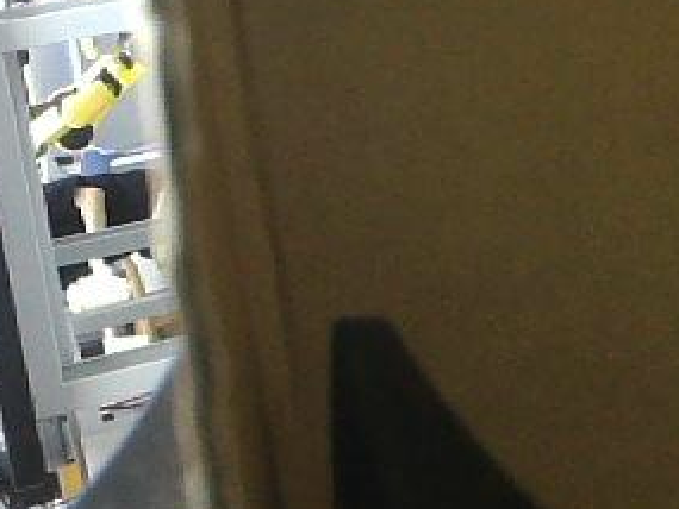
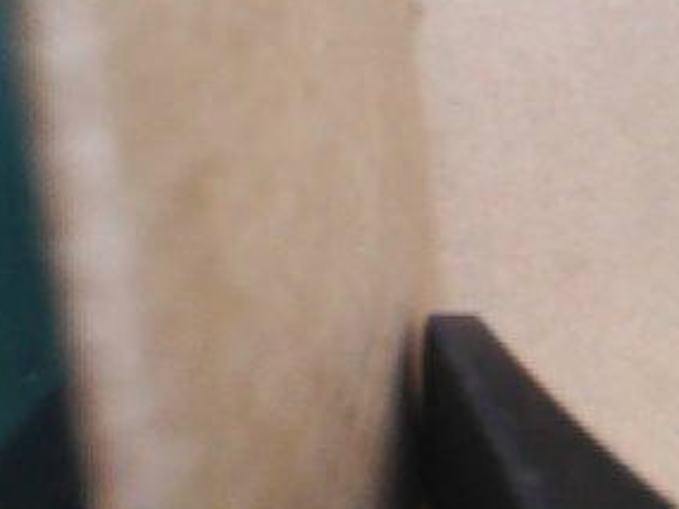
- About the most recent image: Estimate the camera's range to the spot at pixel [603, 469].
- About 9.0 cm from the camera.
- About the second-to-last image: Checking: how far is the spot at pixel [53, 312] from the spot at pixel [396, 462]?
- Somewhere around 176.8 cm.
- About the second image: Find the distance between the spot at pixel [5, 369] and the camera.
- I'd say 18.5 cm.
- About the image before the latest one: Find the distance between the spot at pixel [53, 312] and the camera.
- About 180.2 cm.
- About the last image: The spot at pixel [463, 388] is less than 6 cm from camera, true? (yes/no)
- No.
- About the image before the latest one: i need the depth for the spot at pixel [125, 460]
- Looks like 9.1 cm.
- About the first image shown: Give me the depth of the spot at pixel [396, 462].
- 9.1 cm or so.
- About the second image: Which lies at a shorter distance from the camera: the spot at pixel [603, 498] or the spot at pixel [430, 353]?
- Pretty sure it's the spot at pixel [603, 498].
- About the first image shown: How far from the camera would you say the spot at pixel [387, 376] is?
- Somewhere near 10.4 cm.
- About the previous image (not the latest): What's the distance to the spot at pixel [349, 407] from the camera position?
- Approximately 10.1 cm.
